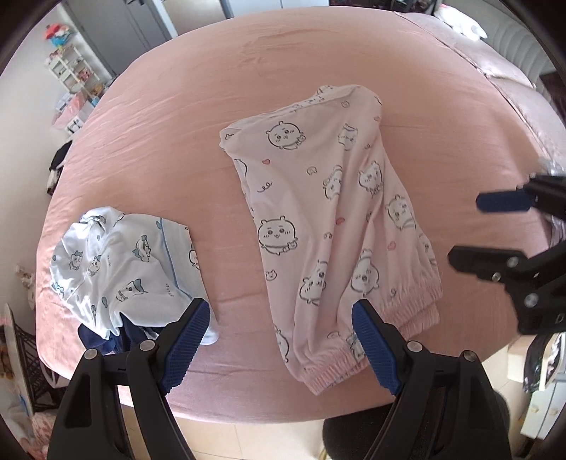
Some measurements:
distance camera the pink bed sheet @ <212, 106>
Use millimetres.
306
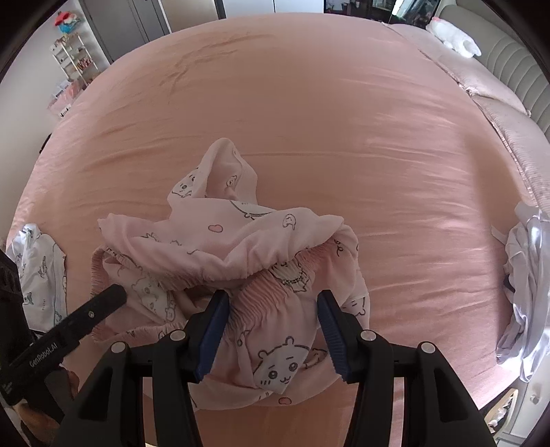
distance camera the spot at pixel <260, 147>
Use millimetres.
225
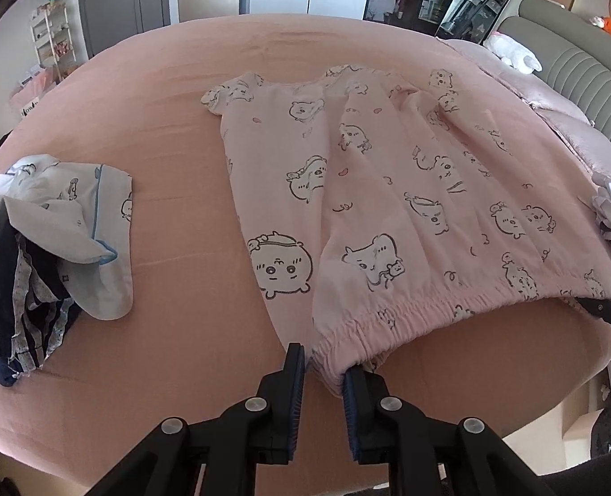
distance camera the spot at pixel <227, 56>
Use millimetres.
384
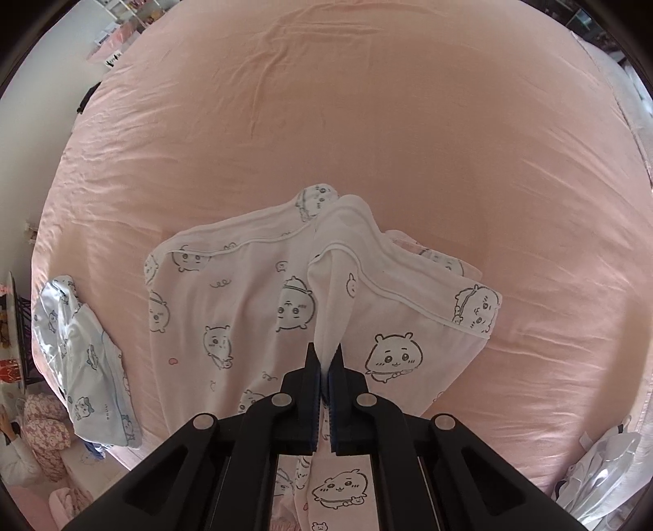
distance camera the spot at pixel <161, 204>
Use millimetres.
257
